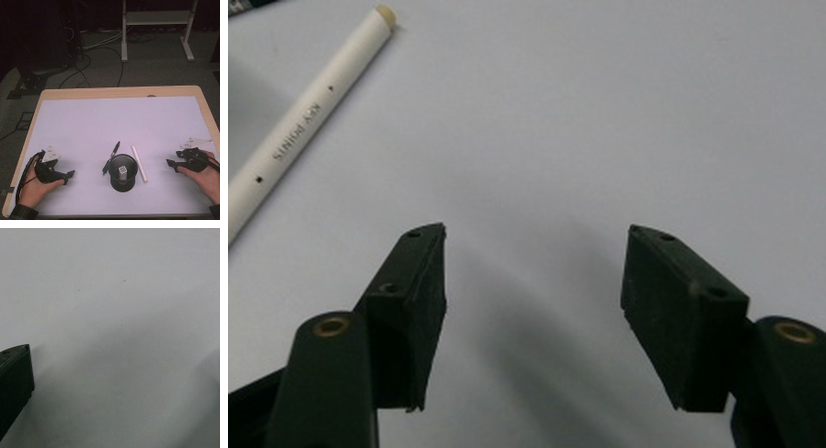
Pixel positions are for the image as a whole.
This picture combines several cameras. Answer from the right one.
### Tell me how far it is between pixel (384, 219) and the marker at (281, 141). In mm, please. Format: JSON
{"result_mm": 50}

### Compare pixel (660, 113) with pixel (401, 267): which one is closer to the camera? Format: JSON
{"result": "pixel (401, 267)"}

### Distance of the marker at (281, 141) from the lens in mm? Format: JSON
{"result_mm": 146}

### what is distance of pixel (487, 361) to the camera
In mm, please. Format: JSON
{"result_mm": 125}

